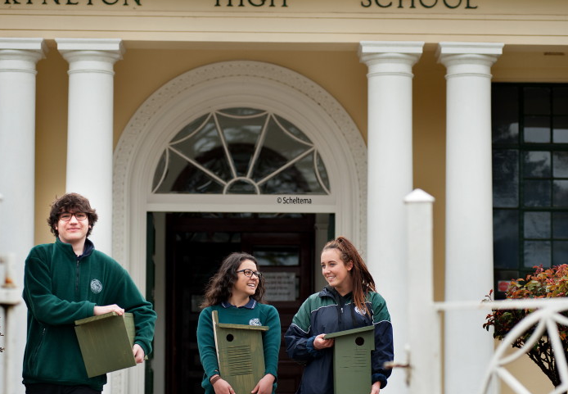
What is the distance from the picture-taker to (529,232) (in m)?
17.7

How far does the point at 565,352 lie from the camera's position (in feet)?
48.0

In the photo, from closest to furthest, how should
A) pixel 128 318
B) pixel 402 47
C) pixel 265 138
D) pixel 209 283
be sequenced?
pixel 128 318 < pixel 209 283 < pixel 402 47 < pixel 265 138

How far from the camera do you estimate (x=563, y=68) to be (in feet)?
58.0

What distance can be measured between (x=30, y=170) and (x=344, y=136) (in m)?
3.90

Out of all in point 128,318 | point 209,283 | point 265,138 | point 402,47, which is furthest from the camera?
point 265,138

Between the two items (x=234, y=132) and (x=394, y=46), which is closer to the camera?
(x=394, y=46)

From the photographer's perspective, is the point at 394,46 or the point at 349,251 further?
the point at 394,46

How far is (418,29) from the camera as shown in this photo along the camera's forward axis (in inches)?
594

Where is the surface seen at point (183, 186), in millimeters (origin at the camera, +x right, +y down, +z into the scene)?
(-1091, -116, 17675)

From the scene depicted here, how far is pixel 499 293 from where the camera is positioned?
1758cm

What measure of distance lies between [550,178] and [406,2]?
3.54 m

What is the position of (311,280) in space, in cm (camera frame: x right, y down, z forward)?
(33, 102, 1981)

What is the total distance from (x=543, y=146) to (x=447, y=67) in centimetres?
277

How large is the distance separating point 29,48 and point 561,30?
495 cm

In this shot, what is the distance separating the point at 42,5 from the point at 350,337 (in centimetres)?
690

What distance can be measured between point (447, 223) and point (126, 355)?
23.5 ft

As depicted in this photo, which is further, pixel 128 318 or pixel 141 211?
pixel 141 211

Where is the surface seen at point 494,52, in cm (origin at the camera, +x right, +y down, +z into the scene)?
(195, -134, 1502)

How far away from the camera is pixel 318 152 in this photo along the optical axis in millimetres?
17731

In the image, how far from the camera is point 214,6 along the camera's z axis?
15079 mm

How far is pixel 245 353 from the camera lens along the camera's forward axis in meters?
9.47

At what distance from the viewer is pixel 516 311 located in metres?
14.3
